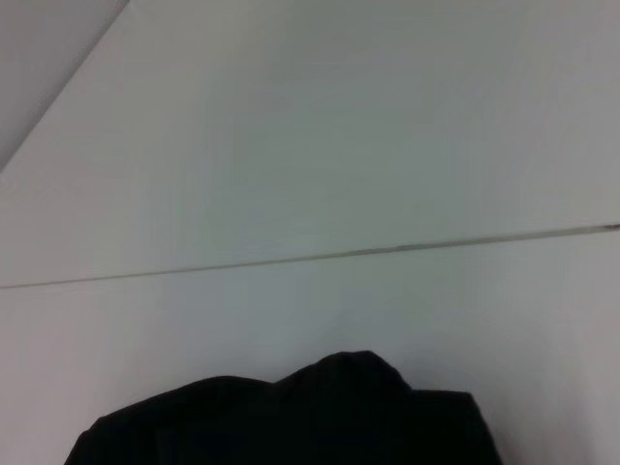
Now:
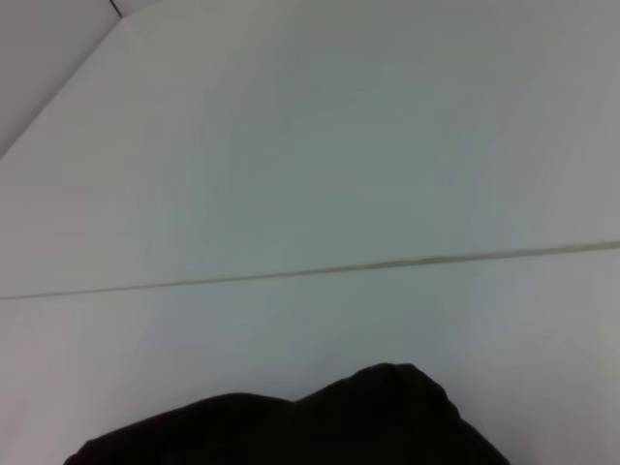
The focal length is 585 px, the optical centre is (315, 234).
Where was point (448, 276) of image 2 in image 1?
[418, 262]
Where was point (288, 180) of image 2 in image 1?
[280, 169]
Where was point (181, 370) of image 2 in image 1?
[184, 351]
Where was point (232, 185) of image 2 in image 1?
[230, 174]
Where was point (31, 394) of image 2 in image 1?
[54, 373]
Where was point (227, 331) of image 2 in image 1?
[223, 315]
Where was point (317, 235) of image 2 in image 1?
[305, 223]
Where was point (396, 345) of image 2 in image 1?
[370, 327]
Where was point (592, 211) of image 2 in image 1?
[550, 199]
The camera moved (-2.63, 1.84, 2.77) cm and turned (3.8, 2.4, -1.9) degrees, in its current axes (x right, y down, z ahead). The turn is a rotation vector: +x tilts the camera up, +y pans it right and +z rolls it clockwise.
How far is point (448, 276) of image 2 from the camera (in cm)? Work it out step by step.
In image 1: (418, 262)
Lens distortion: small
Corrected for the turn = (418, 262) rotated by (-3.8, -2.4, 1.9) degrees = (392, 304)
Shift in x = 392 − 448 = -56 px
Pixels from centre = 392 − 315 = 77 px
Depth = (focal length × move right − pixels from centre × move ahead) ÷ shift = (585 × (-2.63) − 77 × 2.77) ÷ (-56) = (-1538.55 − 213.29) ÷ (-56) = -1751.84 ÷ (-56) = 31.3 cm
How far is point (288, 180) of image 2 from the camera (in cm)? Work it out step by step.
In image 1: (280, 169)
Lens distortion: small
Corrected for the turn = (280, 169) rotated by (-3.8, -2.4, 1.9) degrees = (257, 206)
Shift in x = 257 − 288 = -31 px
Pixels from centre = 257 − 315 = -58 px
Depth = (focal length × move right − pixels from centre × move ahead) ÷ shift = (585 × (-2.63) − (-58) × 2.77) ÷ (-31) = (-1538.55 − (-160.66)) ÷ (-31) = -1377.89 ÷ (-31) = 44.4 cm
